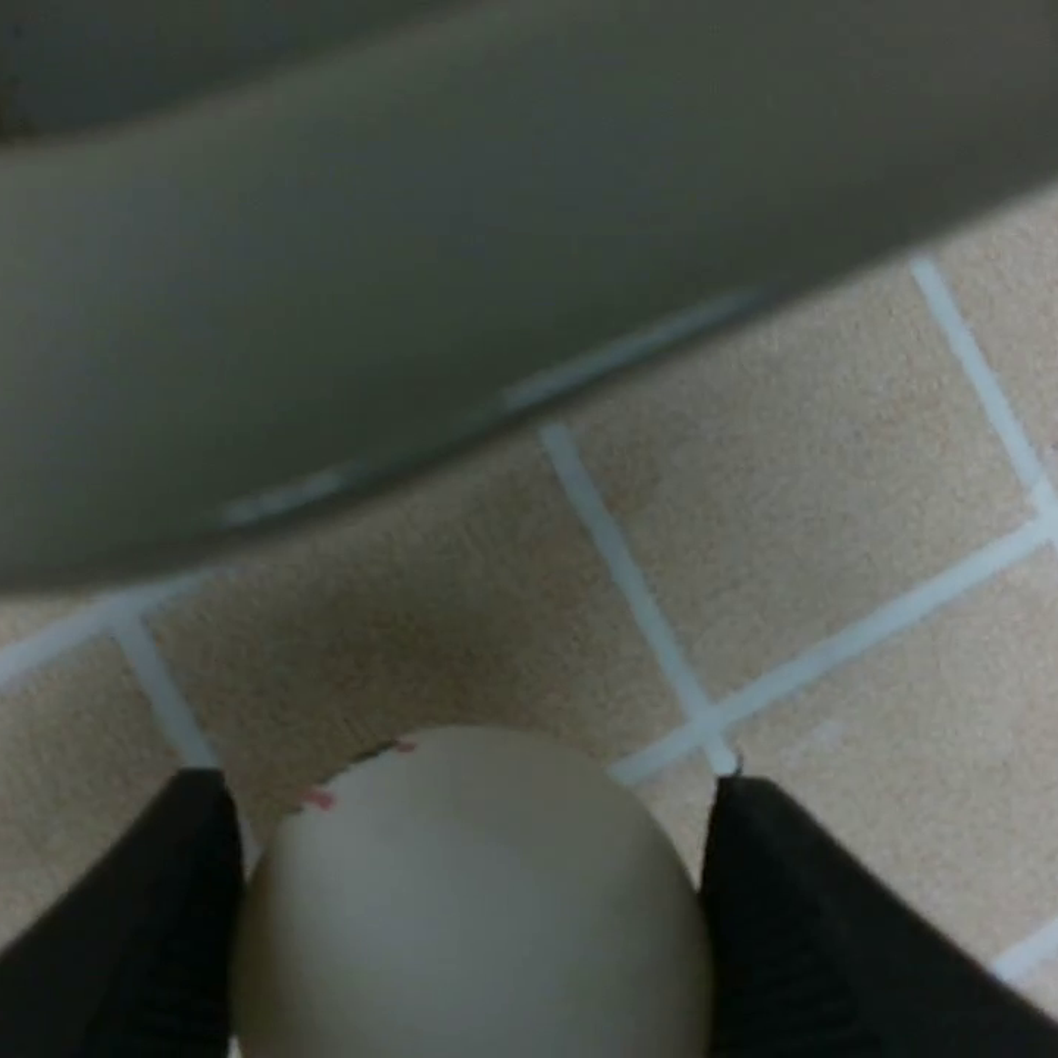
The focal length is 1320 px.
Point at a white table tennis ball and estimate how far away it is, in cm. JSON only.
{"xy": [473, 927], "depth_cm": 9.7}
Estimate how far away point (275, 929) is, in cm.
10.2
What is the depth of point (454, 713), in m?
0.135
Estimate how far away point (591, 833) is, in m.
0.104
